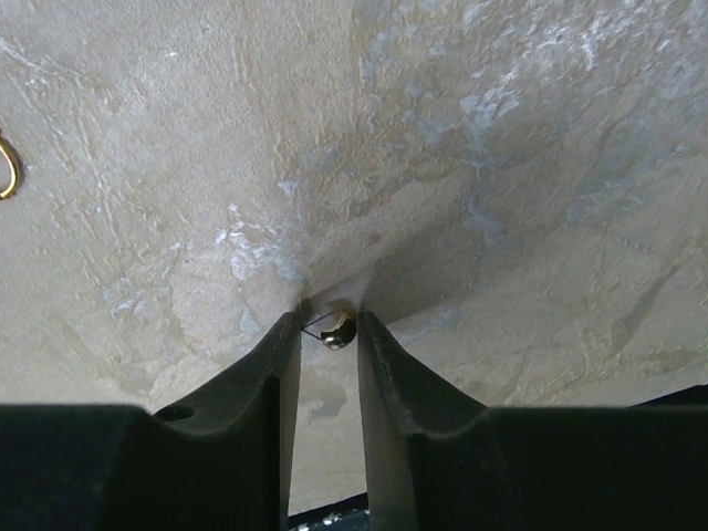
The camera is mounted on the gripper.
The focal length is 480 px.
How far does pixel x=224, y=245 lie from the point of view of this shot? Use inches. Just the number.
5.4
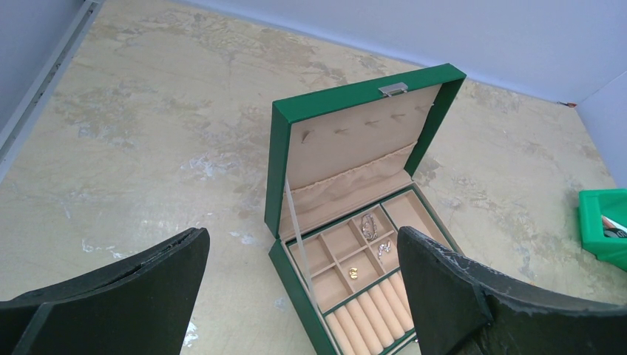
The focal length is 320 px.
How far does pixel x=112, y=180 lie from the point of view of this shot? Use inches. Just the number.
15.8
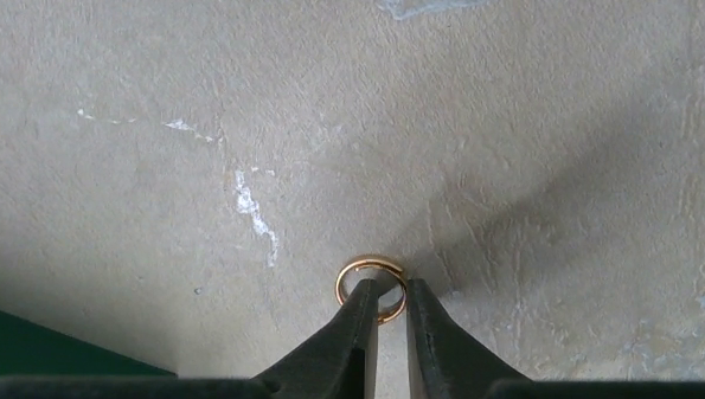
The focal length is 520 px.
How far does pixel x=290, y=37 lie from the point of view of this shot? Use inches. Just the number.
5.2
